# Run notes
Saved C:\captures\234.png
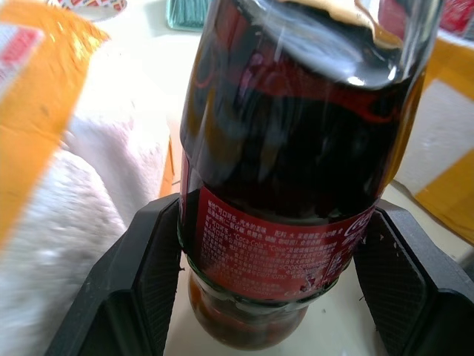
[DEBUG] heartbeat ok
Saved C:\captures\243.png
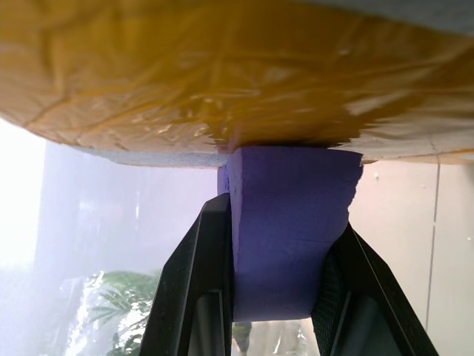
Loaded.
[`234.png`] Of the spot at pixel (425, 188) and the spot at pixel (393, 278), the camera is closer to the spot at pixel (393, 278).
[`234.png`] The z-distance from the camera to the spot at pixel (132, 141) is 12 centimeters.
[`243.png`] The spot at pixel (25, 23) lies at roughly 3 centimeters from the camera.
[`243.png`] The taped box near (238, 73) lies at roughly 4 centimeters from the camera.
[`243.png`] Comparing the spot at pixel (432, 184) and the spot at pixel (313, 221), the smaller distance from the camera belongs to the spot at pixel (313, 221).
